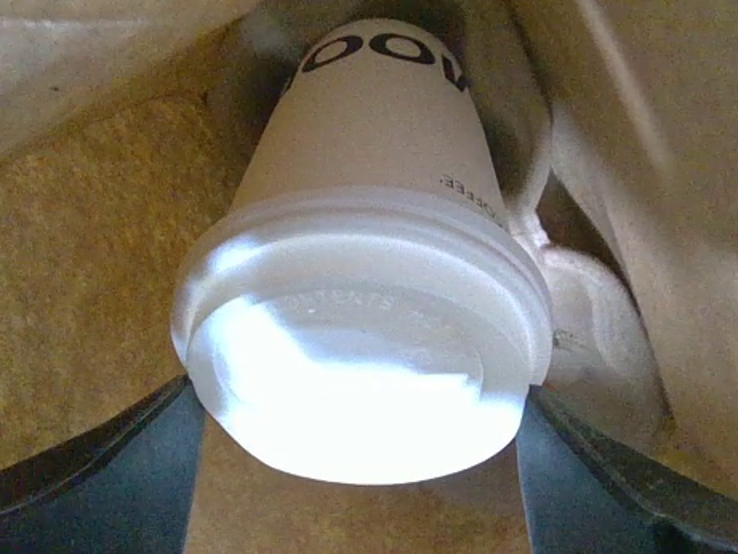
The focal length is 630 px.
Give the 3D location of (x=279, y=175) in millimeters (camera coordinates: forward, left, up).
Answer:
(141, 20, 22)

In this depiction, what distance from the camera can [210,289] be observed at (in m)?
0.125

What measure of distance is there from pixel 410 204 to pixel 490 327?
29 millimetres

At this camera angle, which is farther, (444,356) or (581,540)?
(444,356)

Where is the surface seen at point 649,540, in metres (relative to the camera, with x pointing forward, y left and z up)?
(0.069, -0.033, -0.031)

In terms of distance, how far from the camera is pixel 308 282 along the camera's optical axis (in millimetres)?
117

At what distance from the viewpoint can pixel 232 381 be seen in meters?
0.135

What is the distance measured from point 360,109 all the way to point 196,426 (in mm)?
83

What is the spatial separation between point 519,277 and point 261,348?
0.055 metres

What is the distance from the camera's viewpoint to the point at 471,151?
0.159 metres

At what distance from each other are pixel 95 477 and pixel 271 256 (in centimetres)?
4.9

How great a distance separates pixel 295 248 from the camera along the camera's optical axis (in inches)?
4.60

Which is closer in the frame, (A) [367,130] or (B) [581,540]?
(B) [581,540]

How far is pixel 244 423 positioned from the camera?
0.463 feet

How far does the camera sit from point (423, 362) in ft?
0.428

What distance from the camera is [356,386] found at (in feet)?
0.443

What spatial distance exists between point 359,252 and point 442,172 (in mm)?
35

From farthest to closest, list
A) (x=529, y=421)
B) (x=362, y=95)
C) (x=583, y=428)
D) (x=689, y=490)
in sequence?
(x=362, y=95), (x=529, y=421), (x=583, y=428), (x=689, y=490)

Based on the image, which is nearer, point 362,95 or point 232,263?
point 232,263

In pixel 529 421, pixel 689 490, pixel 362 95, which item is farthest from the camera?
pixel 362 95

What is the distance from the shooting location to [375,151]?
0.139 m

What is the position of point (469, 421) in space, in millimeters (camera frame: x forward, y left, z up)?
(140, -23, -33)

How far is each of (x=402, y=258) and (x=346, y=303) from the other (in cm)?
1.4
